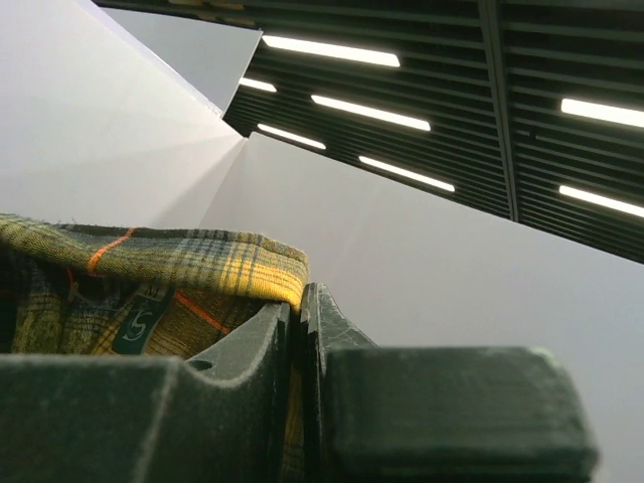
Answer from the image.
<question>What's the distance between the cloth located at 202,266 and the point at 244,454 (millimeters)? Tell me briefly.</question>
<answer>74 mm or so.</answer>
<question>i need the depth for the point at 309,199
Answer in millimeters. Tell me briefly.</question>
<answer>About 890 mm.</answer>
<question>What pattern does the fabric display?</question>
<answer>Plaid</answer>
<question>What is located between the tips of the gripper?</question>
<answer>A piece of fabric</answer>
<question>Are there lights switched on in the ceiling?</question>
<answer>Yes, several are lit</answer>
